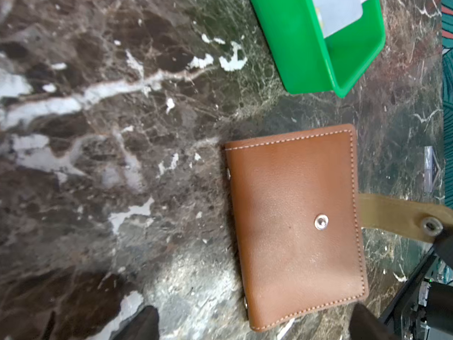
> Is the 4.3 centimeters finger gap wide enough to fit the card holder near (x=295, y=224)?
[A] No
[B] Yes
A
> Would moving the card holder near (x=295, y=224) left or right bring it to the horizontal centre of the image?
[A] left
[B] right
A
